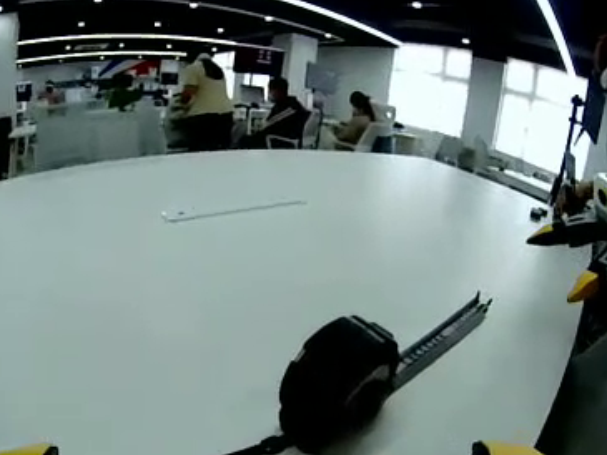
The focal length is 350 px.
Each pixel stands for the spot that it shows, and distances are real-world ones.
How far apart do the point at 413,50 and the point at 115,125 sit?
643.2cm

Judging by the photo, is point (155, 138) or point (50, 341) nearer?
point (50, 341)

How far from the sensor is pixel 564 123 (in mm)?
4192

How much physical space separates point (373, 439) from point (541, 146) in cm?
588.4

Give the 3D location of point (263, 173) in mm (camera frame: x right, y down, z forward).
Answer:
(-108, -150, 963)

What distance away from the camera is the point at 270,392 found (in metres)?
0.26

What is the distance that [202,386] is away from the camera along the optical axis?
0.826 ft

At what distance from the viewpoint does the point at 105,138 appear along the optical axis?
106.6 cm

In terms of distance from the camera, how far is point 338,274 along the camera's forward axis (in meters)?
0.47

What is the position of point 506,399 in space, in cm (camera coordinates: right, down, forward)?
(20.1, 15.8, 27.2)

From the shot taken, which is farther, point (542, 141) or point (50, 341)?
point (542, 141)

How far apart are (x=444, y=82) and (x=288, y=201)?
6155 mm

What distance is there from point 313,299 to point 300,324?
5.4 centimetres

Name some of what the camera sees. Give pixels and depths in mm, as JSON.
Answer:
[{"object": "tape measure", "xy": [340, 379], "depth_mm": 192}]

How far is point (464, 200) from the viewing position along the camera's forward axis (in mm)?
1098

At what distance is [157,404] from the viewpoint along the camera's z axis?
0.737 feet

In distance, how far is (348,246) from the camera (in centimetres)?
56.3

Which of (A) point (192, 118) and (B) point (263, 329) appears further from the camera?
(A) point (192, 118)
